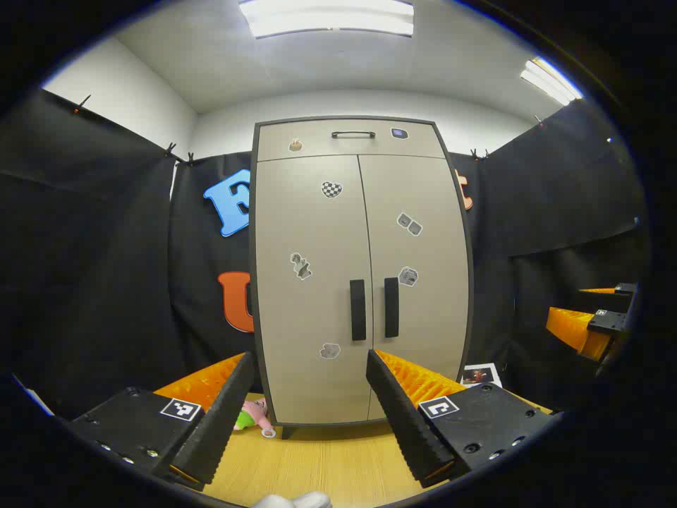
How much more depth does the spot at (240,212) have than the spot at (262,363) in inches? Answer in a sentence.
Relative to the spot at (262,363), the spot at (240,212) is further back by 20.1in.

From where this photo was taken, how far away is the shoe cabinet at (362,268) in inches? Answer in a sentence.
From the lens, the shoe cabinet at (362,268) is about 20.6in away.

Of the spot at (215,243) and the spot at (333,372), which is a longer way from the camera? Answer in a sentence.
Of the spot at (215,243) and the spot at (333,372), the one with the larger depth is the spot at (215,243).

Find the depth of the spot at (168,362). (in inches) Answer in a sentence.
The spot at (168,362) sits 26.6in from the camera.

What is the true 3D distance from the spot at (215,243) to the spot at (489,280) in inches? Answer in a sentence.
The vector from the spot at (215,243) to the spot at (489,280) has a length of 54.9in.

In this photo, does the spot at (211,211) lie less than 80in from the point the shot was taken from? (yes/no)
Yes.

